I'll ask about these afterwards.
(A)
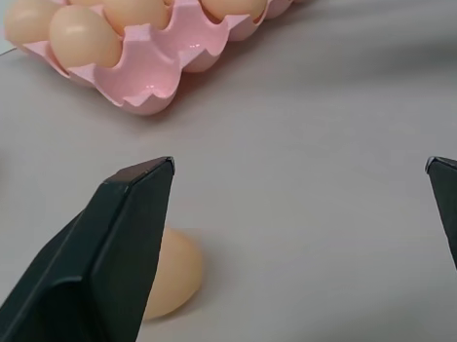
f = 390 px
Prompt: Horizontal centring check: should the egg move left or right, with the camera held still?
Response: right

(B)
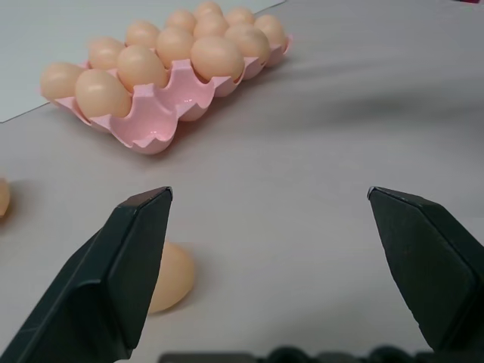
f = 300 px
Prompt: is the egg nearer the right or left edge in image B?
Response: left

